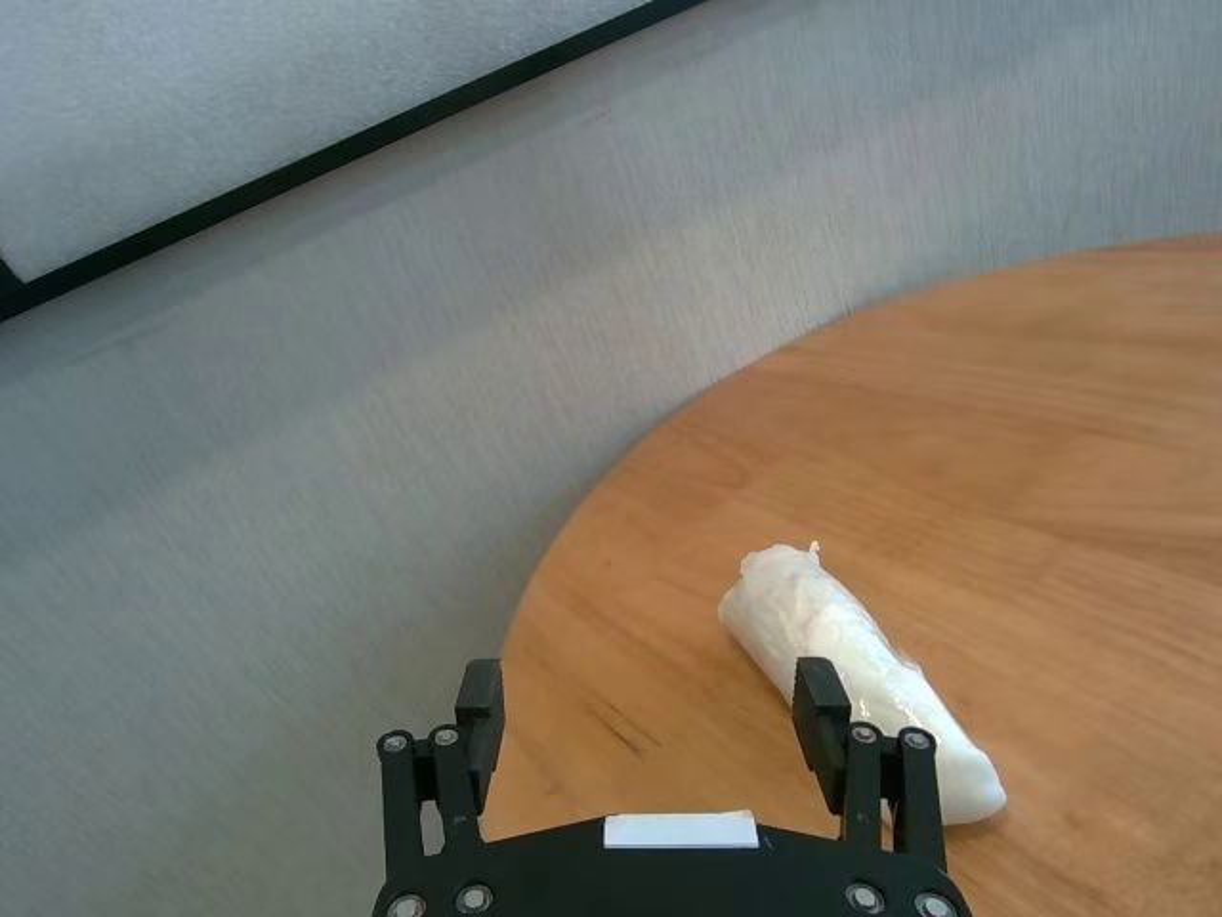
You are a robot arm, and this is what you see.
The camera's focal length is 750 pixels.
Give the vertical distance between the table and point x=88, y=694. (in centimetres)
2
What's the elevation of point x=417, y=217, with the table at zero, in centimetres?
20
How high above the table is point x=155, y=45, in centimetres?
32
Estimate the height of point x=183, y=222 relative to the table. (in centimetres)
25
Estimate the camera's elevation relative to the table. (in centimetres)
25
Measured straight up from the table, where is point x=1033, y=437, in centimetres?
0
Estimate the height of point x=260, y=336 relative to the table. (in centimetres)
18
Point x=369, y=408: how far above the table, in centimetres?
11
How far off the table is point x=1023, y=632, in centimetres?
0
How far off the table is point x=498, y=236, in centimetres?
17
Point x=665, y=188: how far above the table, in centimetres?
15
